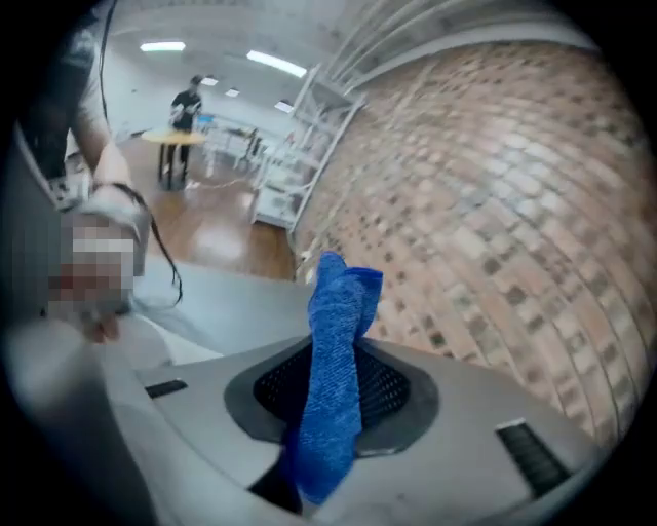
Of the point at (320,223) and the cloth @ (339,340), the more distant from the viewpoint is the point at (320,223).
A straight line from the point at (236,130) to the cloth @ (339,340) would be 472.5 centimetres long.
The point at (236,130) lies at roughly 277.2 centimetres from the camera.
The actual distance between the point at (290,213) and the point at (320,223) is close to 111.8 centimetres.
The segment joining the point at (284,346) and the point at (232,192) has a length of 303.3 centimetres.
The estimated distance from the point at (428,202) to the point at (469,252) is 24.8 centimetres.
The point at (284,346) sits 8.1 centimetres from the camera.
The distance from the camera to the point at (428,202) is 50.7 centimetres.
